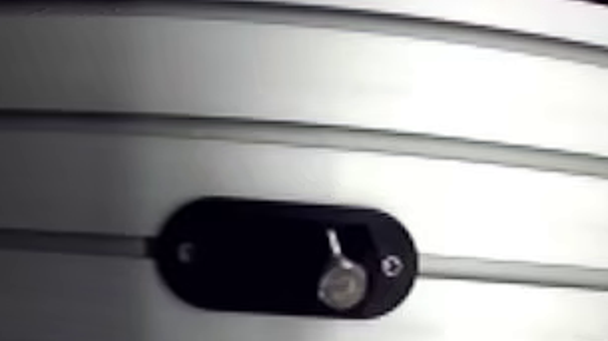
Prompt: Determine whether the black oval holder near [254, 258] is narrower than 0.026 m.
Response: no

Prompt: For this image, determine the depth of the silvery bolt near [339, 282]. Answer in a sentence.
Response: The depth is 0.263 m.

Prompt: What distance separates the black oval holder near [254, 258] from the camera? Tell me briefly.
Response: About 0.301 m from the camera.

